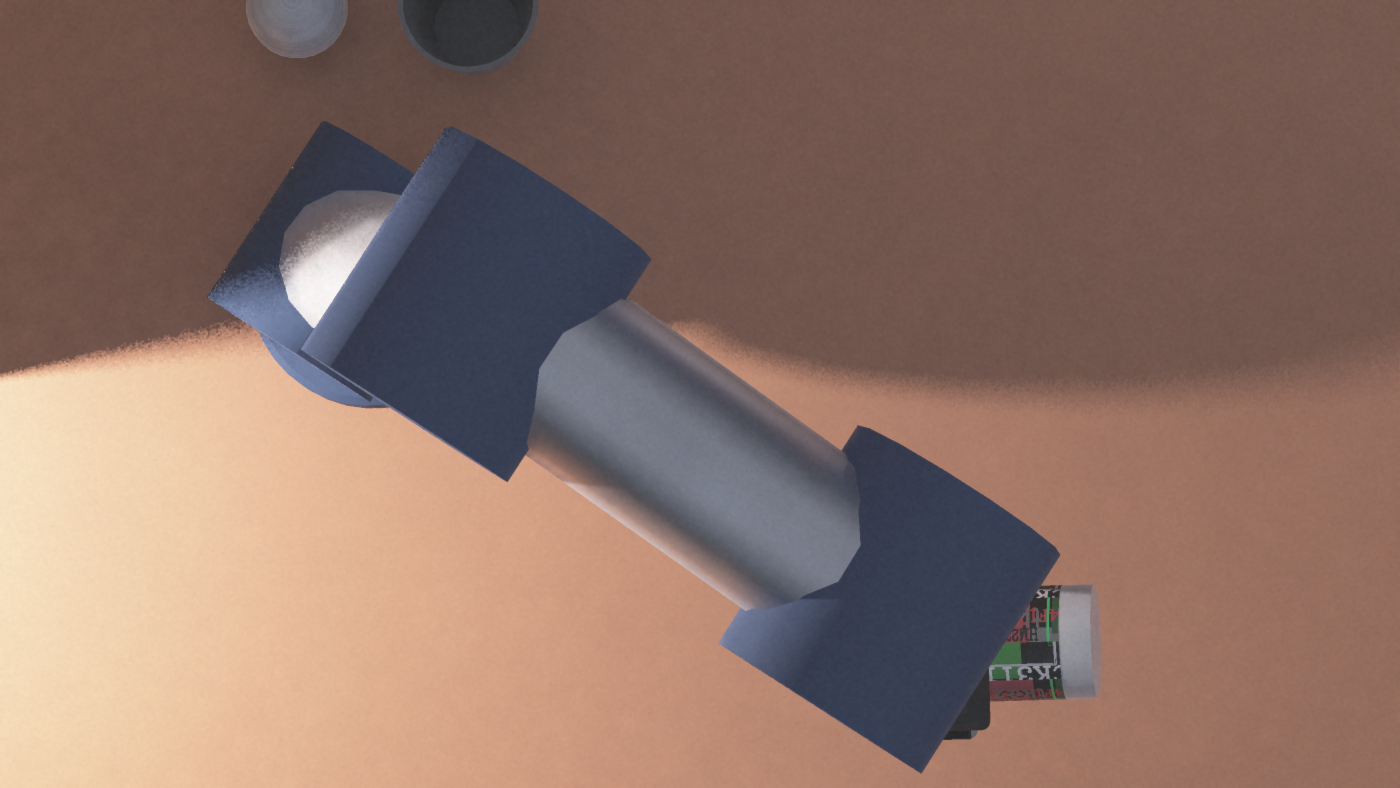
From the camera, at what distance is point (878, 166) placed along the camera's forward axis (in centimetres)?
210.2

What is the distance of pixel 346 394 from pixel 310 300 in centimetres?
28.6

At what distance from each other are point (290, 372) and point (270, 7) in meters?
0.203

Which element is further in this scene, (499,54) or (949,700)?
(499,54)

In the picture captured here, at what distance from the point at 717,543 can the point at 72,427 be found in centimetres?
68.3

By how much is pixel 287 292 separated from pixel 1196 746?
587 mm

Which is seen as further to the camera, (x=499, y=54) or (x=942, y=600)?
(x=499, y=54)

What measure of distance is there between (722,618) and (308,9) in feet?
1.350

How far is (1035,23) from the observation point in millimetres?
2107

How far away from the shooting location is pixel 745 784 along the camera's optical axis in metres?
2.079

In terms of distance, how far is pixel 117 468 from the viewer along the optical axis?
6.853ft

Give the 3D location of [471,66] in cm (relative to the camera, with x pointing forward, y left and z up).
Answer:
(201.5, 12.5, 17.8)

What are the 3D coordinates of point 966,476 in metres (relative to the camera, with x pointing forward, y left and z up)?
(2.090, -0.151, -0.047)

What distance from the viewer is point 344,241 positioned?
5.495 ft

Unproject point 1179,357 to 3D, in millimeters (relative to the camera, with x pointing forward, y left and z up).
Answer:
(2095, -272, 21)

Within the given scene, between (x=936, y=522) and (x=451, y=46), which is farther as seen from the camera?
(x=451, y=46)

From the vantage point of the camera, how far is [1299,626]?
208.6cm

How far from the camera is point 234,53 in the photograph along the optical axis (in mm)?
2105

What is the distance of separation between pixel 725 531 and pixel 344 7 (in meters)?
0.658

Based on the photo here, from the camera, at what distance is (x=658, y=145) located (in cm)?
210.2

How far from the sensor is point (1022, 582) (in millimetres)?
1531
